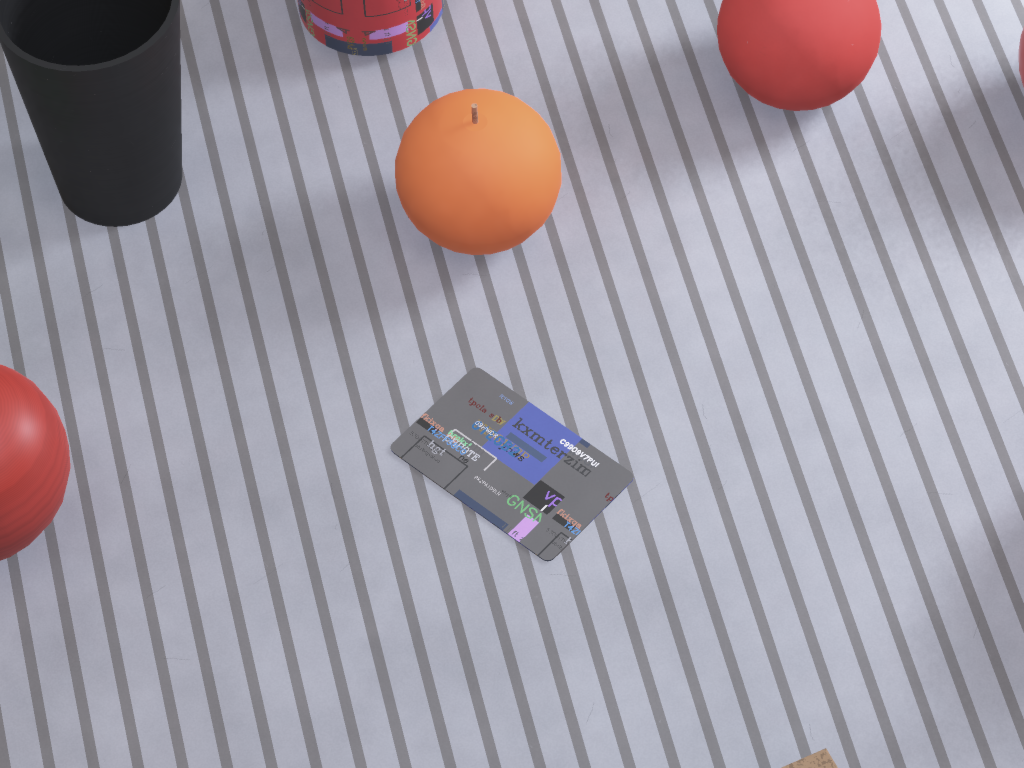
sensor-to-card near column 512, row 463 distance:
1.34 m
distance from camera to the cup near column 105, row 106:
1.35 m
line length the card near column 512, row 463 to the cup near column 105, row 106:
0.22 m
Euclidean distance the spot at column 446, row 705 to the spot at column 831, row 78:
0.33 m
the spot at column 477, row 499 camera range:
1.33 m
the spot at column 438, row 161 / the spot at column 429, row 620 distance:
0.19 m
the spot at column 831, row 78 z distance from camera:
1.41 m
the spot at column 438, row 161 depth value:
1.36 m
